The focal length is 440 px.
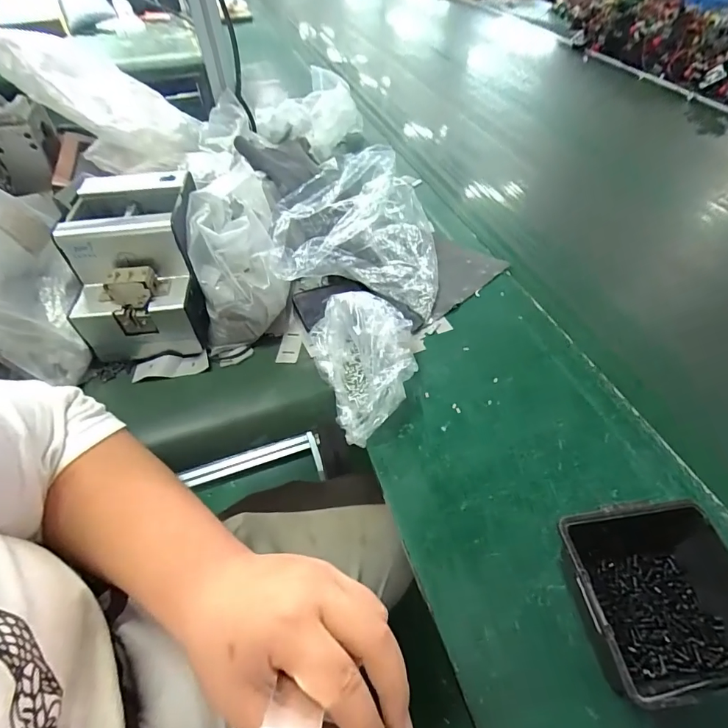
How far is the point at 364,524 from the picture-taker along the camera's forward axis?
1.885 ft

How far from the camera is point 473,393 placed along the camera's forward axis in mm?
492

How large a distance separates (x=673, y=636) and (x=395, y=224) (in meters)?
0.580

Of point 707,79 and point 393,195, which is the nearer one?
point 393,195

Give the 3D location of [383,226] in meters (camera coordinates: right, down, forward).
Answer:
(0.030, -0.213, 0.678)

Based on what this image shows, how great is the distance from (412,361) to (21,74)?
0.637 meters

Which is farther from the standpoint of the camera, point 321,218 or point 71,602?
point 321,218

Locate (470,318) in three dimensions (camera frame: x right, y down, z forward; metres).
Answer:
(0.141, -0.060, 0.575)

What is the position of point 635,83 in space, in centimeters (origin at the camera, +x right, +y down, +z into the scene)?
(76.4, -78.9, 122.5)

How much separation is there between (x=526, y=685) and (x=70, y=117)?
2.662 feet

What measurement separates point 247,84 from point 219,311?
40.60 inches

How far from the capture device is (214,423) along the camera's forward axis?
1.595ft

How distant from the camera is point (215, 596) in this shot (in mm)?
243

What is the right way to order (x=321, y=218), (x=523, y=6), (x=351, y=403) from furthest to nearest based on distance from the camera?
(x=523, y=6), (x=321, y=218), (x=351, y=403)

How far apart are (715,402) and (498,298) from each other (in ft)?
1.309

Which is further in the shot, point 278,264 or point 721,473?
point 721,473

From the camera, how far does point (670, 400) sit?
0.701 m

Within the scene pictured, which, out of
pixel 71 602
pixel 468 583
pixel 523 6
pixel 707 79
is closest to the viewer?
pixel 71 602

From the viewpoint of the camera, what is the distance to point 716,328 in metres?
1.220

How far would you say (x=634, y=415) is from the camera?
0.471m

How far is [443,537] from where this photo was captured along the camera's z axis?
1.278 ft

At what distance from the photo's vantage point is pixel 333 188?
54.7cm

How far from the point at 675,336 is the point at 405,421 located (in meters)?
1.228
